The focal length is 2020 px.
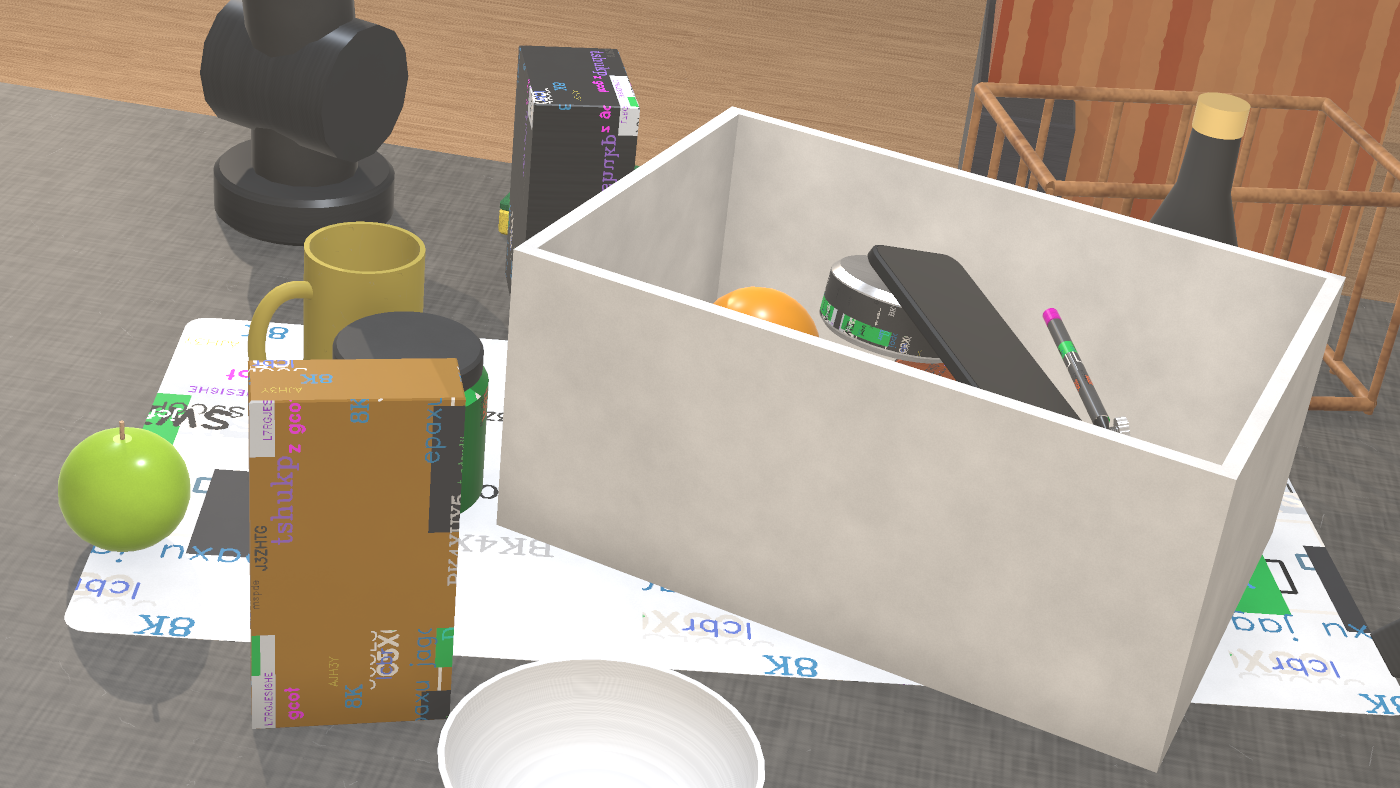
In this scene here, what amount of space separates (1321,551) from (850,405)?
0.366 meters

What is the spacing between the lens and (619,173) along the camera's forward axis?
4.135ft

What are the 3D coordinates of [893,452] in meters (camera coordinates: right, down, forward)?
(0.095, 0.029, 0.985)

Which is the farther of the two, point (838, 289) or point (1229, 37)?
point (1229, 37)

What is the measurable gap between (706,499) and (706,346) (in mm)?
88

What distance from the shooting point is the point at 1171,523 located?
3.056 feet

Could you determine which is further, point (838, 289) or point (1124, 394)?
point (1124, 394)

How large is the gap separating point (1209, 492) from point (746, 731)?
237 millimetres

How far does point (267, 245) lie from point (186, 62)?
7.379 feet

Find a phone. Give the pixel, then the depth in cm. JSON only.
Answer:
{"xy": [964, 326], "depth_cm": 107.3}

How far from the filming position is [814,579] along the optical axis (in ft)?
3.405

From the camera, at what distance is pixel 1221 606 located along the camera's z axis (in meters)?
1.037

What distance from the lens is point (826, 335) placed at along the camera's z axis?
50.15 inches

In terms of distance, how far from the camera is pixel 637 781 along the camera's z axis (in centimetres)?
94.0

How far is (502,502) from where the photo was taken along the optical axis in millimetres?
1114

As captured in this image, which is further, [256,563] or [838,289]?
[838,289]

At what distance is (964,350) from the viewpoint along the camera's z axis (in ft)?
3.448

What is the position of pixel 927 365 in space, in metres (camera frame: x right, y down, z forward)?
(0.128, -0.016, 1.135)

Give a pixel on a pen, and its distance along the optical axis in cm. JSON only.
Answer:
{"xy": [1076, 369], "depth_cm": 107.7}
